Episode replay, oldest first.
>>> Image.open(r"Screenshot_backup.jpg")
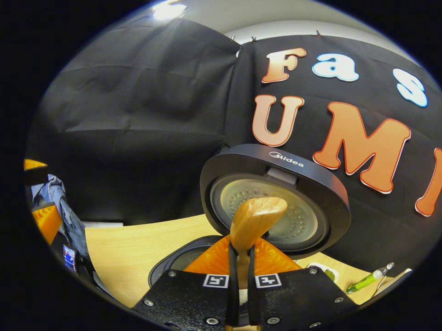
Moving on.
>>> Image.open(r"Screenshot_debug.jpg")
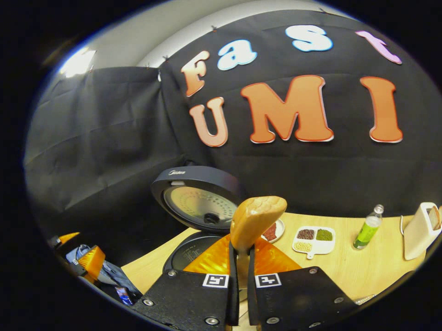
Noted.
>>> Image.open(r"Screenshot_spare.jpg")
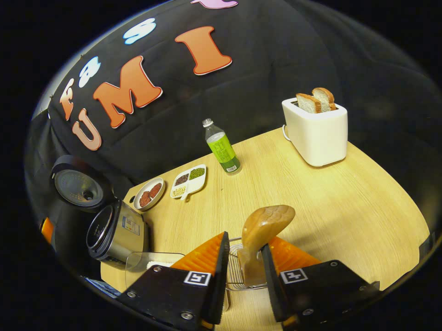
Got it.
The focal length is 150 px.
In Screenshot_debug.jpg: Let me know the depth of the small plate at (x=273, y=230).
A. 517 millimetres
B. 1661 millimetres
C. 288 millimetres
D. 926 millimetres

A

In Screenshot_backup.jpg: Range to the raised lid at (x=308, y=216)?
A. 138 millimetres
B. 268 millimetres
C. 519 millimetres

A

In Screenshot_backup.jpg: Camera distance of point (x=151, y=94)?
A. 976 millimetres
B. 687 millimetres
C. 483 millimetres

B

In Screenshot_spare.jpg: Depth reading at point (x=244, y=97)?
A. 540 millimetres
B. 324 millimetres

A

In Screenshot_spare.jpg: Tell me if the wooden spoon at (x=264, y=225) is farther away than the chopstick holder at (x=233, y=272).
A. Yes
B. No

B

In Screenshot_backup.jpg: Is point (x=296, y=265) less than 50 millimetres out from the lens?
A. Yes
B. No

B

